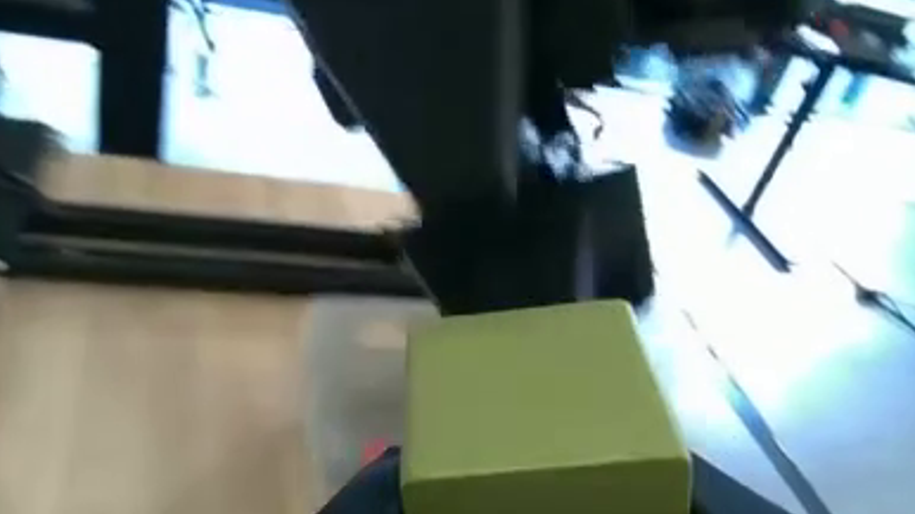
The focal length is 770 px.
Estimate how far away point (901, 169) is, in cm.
443.2
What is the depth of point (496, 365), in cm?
9.6
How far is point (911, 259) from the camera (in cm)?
337.5
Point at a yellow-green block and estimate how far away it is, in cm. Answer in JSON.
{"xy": [548, 472], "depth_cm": 8.2}
